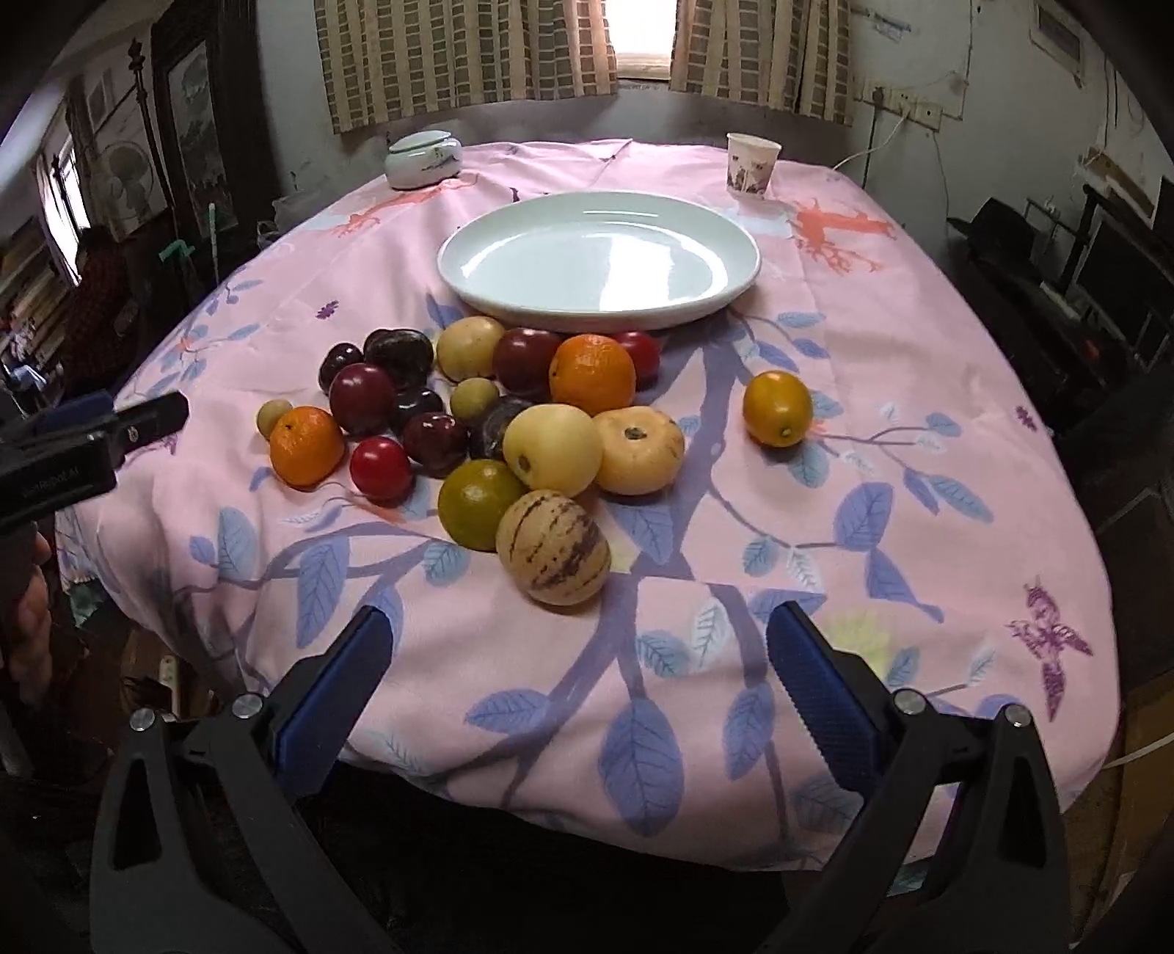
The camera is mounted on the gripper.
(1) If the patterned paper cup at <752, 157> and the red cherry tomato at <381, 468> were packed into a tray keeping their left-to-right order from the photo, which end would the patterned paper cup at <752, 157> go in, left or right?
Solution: right
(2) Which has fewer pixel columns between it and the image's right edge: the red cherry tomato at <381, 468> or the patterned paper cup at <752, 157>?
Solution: the patterned paper cup
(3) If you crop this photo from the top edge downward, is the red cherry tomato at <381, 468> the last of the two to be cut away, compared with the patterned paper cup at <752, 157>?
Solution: yes
